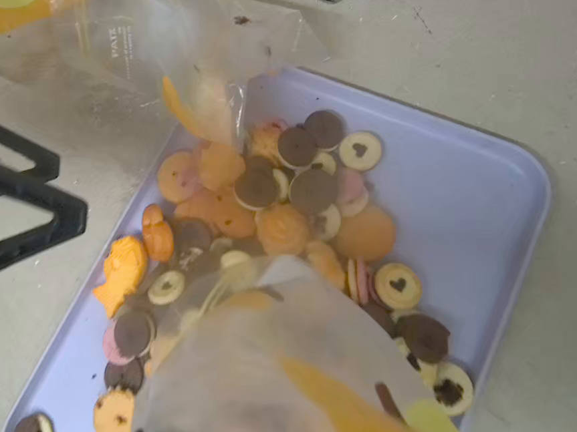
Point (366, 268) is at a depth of 34 cm.
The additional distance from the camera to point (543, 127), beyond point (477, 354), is 6 cm.
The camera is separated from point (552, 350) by 36 cm.
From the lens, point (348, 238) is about 36 cm away.
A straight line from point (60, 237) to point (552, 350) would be 32 cm long.
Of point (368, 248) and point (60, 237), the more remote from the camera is point (368, 248).
